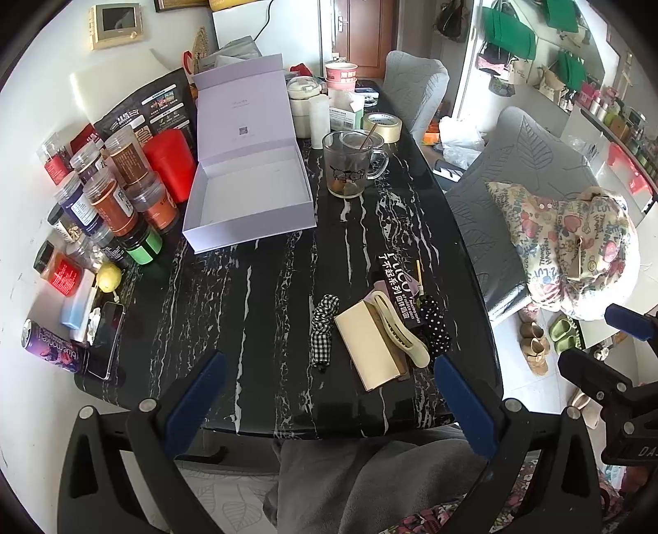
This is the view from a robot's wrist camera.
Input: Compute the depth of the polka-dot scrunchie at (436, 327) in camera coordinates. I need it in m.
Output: 0.290 m
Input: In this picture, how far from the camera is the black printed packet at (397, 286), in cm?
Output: 32.6 cm
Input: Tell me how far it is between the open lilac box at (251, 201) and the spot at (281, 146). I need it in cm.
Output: 15.2 cm
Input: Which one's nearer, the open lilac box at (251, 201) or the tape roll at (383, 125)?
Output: the open lilac box
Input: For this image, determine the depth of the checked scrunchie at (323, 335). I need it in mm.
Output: 307 mm
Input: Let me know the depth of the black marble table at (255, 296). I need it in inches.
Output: 14.3 in
